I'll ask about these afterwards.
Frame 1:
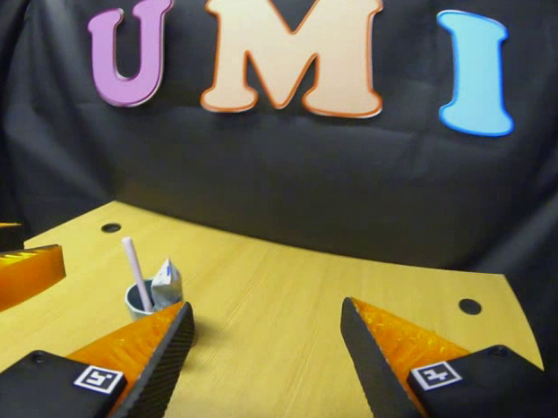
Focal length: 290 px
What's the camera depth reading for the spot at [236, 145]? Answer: Roughly 24.6 inches.
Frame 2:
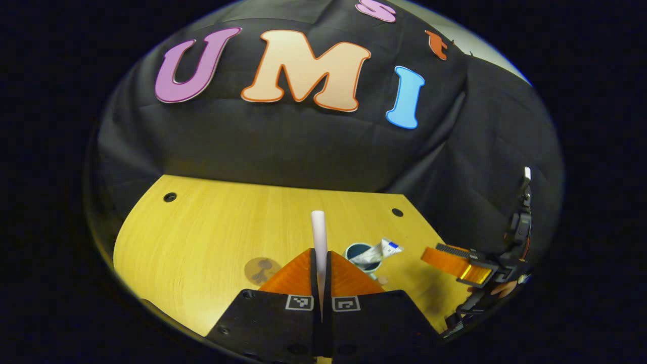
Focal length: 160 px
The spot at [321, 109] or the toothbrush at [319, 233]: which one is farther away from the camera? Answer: The spot at [321, 109].
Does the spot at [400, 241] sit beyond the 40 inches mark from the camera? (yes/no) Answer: No.
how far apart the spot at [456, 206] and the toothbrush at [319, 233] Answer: Roughly 32.3 inches.
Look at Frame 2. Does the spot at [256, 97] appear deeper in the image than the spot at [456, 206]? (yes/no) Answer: No.
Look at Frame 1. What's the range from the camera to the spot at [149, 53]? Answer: Roughly 20.4 inches.
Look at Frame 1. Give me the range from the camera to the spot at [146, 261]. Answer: Roughly 23.4 inches.
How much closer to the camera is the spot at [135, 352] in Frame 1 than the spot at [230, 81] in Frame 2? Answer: 8.1 inches.
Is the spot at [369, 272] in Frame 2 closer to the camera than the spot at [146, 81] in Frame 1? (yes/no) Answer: Yes.
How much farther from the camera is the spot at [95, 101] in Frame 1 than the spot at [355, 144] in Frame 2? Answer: 4.4 inches.
